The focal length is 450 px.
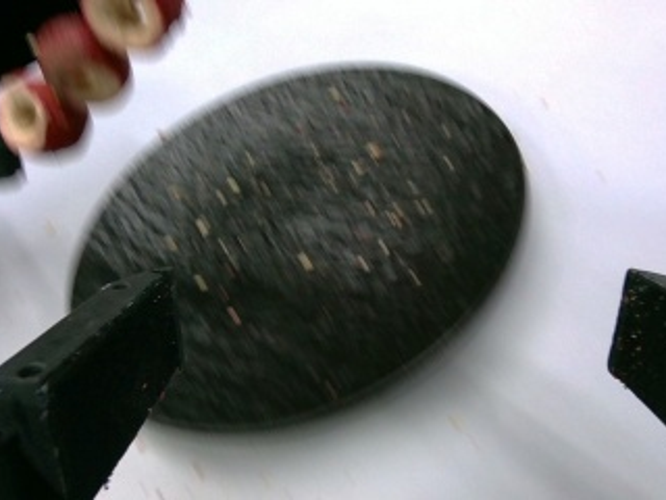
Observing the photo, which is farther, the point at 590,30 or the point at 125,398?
the point at 590,30

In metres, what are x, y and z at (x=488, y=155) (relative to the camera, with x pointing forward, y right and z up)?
(0.192, 0.067, 0.041)

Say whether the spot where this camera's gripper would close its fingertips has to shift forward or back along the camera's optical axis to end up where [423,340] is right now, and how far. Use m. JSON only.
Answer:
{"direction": "forward", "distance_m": 0.036}

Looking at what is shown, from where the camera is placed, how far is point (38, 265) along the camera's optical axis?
10.47 inches

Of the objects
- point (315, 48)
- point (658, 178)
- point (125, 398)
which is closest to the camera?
point (125, 398)

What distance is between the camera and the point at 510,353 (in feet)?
0.519

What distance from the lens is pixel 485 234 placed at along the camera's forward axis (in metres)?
0.168

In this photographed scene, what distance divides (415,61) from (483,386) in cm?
21.4

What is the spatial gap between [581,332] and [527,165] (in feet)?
0.287

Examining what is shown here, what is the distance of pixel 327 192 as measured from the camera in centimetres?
22.1

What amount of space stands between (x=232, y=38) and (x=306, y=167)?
21.4 cm

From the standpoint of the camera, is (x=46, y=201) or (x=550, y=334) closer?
(x=550, y=334)

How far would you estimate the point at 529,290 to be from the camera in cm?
17.1

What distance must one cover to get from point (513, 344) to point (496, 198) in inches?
2.23

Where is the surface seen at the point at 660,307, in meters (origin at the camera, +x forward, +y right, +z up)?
(0.076, 0.057, -0.010)

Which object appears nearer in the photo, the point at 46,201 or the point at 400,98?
the point at 400,98

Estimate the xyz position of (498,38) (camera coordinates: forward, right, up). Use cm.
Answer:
(27.6, 10.3, 13.2)

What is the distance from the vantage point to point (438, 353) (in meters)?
0.166

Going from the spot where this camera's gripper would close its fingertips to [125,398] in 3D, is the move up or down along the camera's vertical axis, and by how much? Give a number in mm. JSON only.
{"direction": "down", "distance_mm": 17}

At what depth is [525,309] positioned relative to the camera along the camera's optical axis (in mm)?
167

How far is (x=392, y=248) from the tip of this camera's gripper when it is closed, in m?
0.076

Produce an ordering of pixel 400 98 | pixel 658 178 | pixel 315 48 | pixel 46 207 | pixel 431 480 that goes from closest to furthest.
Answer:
pixel 431 480 < pixel 658 178 < pixel 400 98 < pixel 46 207 < pixel 315 48

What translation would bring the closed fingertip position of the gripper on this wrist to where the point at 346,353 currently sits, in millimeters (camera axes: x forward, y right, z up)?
(46, -9, -30)

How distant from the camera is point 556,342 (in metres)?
0.156

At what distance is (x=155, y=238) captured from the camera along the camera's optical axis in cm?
23.0

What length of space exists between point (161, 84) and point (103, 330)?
348 millimetres

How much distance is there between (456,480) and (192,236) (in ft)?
0.527
